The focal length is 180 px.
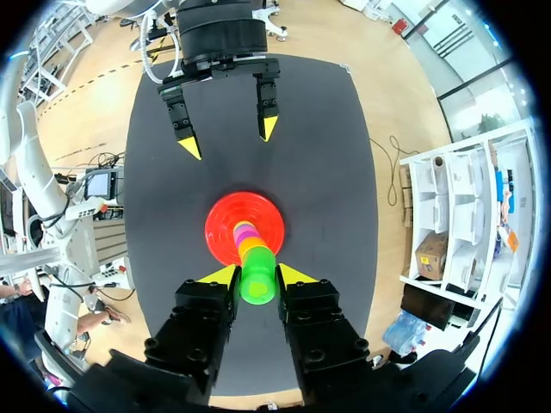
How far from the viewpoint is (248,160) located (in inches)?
15.83

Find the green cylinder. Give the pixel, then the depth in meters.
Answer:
(257, 284), 0.103 meters

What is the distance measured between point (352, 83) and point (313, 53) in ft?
4.13

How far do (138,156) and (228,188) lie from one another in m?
0.25

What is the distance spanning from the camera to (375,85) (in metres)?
1.29

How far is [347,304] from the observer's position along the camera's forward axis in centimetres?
43.2

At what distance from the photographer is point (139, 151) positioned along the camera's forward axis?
36.2 cm

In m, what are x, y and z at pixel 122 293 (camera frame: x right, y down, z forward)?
(-1.082, 0.706, 0.930)

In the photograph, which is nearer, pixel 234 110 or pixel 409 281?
pixel 234 110

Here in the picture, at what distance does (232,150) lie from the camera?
1.302ft

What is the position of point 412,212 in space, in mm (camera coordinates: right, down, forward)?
(1298, 103, 1208)

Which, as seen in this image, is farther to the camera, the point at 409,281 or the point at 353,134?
the point at 409,281

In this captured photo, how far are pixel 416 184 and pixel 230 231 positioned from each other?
1.55m

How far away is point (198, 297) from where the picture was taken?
7.3 centimetres

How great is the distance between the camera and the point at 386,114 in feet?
4.20

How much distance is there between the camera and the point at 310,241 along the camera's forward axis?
419 mm

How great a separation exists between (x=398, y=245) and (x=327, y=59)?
1811 millimetres

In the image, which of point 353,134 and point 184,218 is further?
point 353,134
